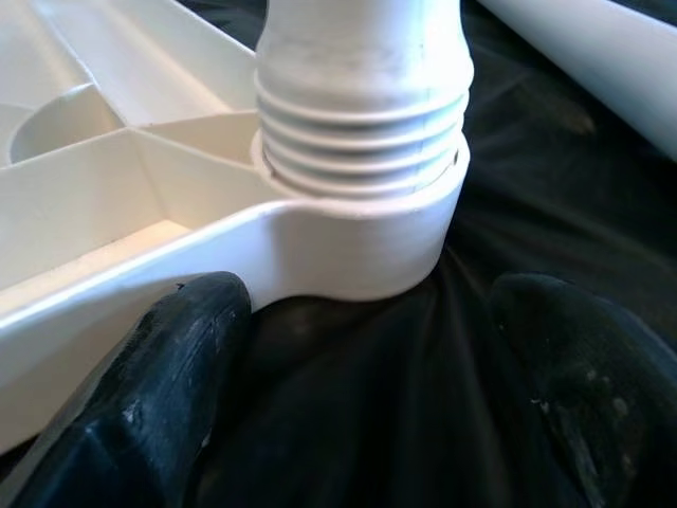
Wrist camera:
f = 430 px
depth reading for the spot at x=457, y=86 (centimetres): 8
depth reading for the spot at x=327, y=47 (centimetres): 7
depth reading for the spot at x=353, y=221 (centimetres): 9
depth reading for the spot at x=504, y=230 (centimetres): 13
